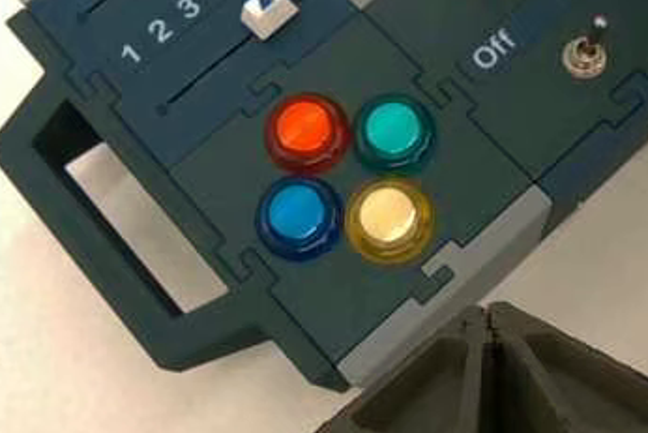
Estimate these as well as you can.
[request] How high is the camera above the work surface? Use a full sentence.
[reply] The camera is 38.1 centimeters above the work surface.
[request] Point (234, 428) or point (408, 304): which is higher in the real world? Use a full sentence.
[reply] Of point (234, 428) and point (408, 304), point (408, 304) is higher.
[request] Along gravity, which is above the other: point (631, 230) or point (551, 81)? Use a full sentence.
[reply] The one that's higher is point (551, 81).
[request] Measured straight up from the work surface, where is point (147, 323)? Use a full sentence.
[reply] Measured up from the work surface, point (147, 323) is at 8.3 centimeters.
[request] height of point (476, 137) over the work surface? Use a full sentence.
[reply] Relative to the work surface, the height of point (476, 137) is 8.6 centimeters.
